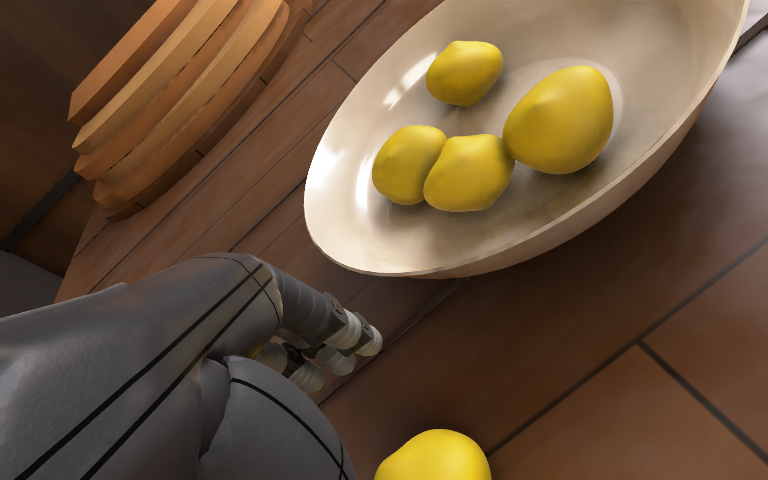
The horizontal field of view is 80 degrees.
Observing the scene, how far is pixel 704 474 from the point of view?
0.489ft

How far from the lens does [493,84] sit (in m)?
0.339

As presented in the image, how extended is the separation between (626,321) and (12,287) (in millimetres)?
1885

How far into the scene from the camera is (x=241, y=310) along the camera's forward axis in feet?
0.301

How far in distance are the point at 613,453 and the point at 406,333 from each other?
121 millimetres

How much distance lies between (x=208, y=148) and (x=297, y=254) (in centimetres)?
45.0

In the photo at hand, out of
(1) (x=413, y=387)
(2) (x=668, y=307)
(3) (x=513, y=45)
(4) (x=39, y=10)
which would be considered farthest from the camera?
(4) (x=39, y=10)

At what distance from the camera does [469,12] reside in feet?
1.159

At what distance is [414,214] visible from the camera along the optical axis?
30.7cm

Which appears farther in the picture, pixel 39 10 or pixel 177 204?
pixel 39 10

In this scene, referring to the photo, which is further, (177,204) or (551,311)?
(177,204)

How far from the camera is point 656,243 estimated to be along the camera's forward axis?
202 millimetres

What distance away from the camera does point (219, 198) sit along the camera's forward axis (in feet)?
1.946

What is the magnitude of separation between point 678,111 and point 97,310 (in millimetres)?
239

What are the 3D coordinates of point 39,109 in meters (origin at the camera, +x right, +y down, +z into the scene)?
(-1.067, -0.404, 1.422)

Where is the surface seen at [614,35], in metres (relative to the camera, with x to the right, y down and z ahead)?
(0.140, -0.124, 0.278)

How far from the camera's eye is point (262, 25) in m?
0.791

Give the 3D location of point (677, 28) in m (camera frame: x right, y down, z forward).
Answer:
(0.153, -0.111, 0.240)

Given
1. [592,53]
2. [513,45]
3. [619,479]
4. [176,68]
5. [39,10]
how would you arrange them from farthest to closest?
[39,10] > [176,68] > [513,45] > [592,53] > [619,479]

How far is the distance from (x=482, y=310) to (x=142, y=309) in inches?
7.56

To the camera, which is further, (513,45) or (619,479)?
(513,45)

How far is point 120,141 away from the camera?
0.760 meters
